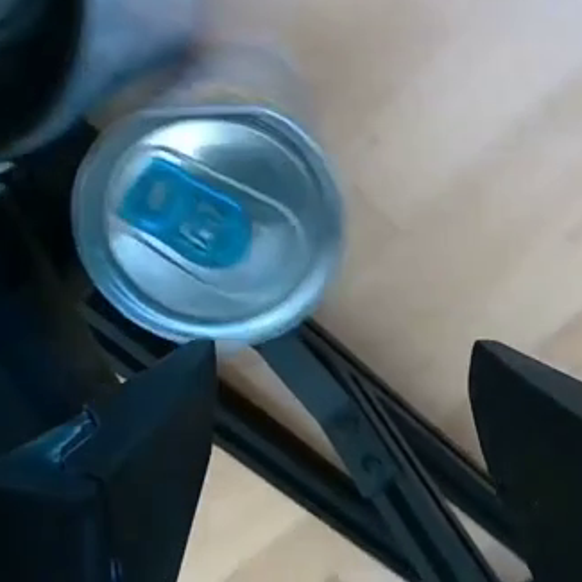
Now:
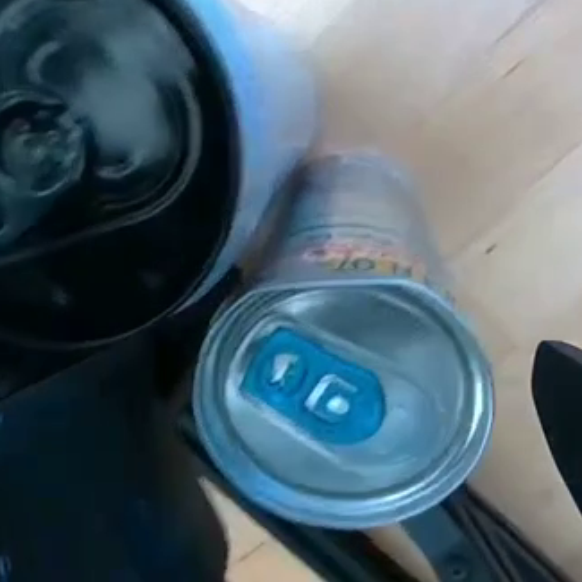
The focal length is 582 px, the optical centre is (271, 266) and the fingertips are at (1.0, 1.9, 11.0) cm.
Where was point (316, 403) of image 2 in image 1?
[189, 230]
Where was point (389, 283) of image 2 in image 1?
[252, 112]
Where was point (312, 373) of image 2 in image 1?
[185, 201]
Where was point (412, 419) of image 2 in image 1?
[276, 245]
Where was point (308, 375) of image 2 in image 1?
[182, 202]
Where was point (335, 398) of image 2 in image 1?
[206, 224]
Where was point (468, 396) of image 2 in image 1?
[324, 221]
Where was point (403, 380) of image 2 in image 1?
[267, 207]
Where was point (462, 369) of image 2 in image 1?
[318, 197]
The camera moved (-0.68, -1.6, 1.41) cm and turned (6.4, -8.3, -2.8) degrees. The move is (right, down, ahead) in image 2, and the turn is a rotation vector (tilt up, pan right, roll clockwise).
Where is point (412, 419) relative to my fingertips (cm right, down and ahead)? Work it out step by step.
Same point in image 1: (276, 245)
Lens distortion: small
With the camera's turn undone = (276, 245) rotated by (-6.4, 8.3, 2.8) degrees = (361, 313)
Parallax in y = 313 - 419 = -106 px
Pixels from centre = 313 - 266 = 47 px
Depth = (focal length * move down - pixels from centre * move ahead) / parallax = (582 * (-1.6) - 47 * 1.41) / (-106) = (-931.2 - 66.27) / (-106) = -997.47 / (-106) = 9.4 cm
Right of the camera = (x - centre x) * depth / focal length = (412 - 271) * 9.4 / 582 = 2.3 cm
Down from the camera = (y - centre y) * depth / focal length = (419 - 266) * 9.4 / 582 = 2.5 cm
Offset = (right, down, depth) - fingertips = (2.3, 2.5, 9.4) - (1.0, 1.9, 11.0) = (1.3, 0.6, -1.6) cm
Would closing now pinch that exact spot? yes
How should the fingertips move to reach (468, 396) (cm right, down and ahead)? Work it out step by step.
Same point in image 1: (324, 221)
Lens distortion: small
With the camera's turn undone = (324, 221) rotated by (-6.4, 8.3, 2.8) degrees = (411, 291)
Parallax in y = 291 - 396 = -105 px
Pixels from centre = 291 - 266 = 25 px
Depth = (focal length * move down - pixels from centre * move ahead) / parallax = (582 * (-1.6) - 25 * 1.41) / (-105) = (-931.2 - 35.25) / (-105) = -966.45 / (-105) = 9.2 cm
Right of the camera = (x - centre x) * depth / focal length = (468 - 271) * 9.2 / 582 = 3.1 cm
Down from the camera = (y - centre y) * depth / focal length = (396 - 266) * 9.2 / 582 = 2.1 cm
Offset = (right, down, depth) - fingertips = (3.1, 2.1, 9.2) - (1.0, 1.9, 11.0) = (2.1, 0.2, -1.8) cm
Would closing now pinch that exact spot? maybe
